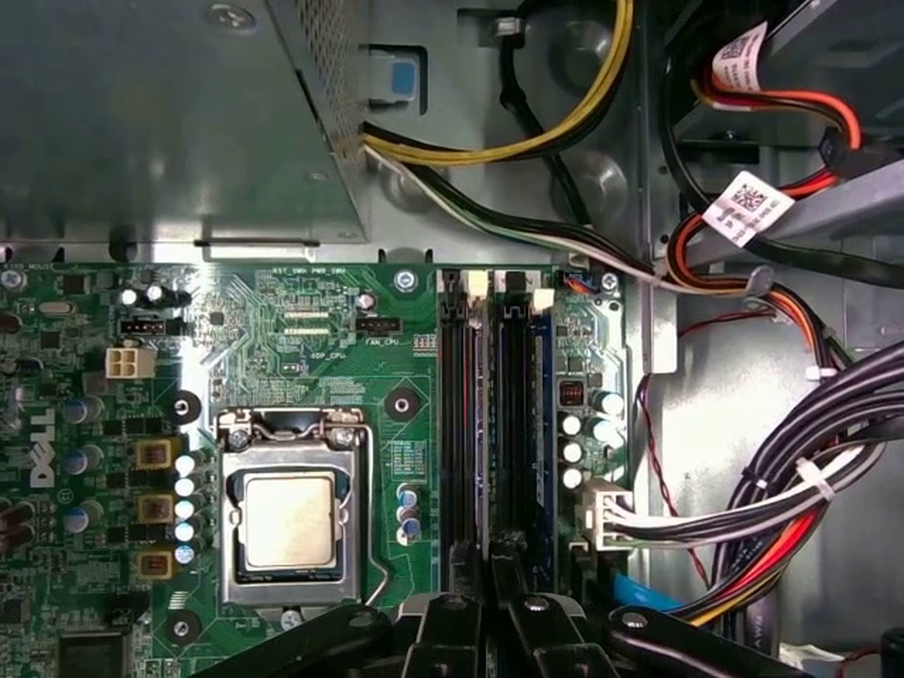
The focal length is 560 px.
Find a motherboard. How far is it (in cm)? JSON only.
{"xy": [249, 448], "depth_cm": 18.9}
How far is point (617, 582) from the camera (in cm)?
18.3
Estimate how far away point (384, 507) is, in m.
0.195
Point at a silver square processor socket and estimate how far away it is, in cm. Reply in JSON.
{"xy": [297, 497], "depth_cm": 18.8}
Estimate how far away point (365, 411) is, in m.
0.195
